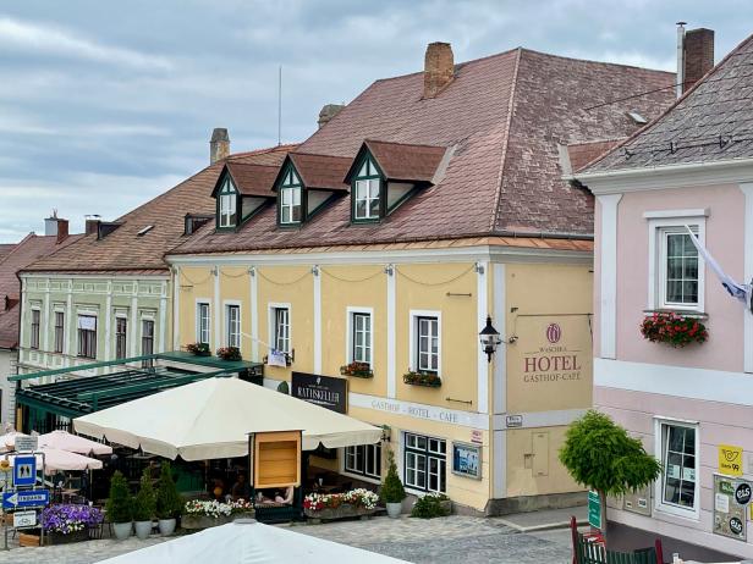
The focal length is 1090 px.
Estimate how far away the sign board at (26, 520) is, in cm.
1868.8
